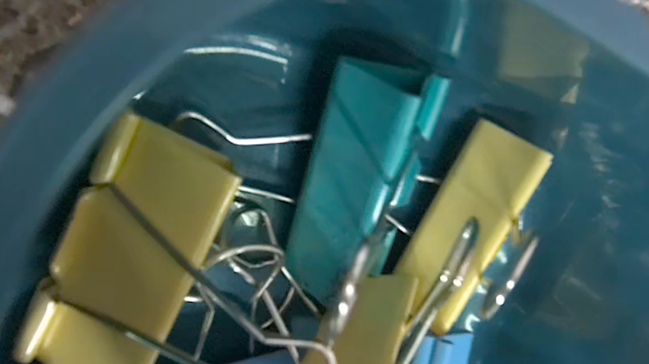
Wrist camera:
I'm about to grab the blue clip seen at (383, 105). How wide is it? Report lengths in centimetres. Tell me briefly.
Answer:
The blue clip seen at (383, 105) measures 2.2 cm across.
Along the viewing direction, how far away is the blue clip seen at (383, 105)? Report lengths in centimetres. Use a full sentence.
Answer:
The estimated depth of the blue clip seen at (383, 105) from the camera is 11.2 cm.
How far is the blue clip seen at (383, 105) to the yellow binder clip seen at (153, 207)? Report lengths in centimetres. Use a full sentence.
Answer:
The actual distance between the blue clip seen at (383, 105) and the yellow binder clip seen at (153, 207) is close to 4.9 cm.
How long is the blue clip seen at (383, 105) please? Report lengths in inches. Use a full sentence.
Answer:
In real life, the blue clip seen at (383, 105) is about 2.0 in long.
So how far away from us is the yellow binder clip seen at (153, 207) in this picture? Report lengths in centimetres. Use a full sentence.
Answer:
The yellow binder clip seen at (153, 207) sits 10.2 cm from the camera.
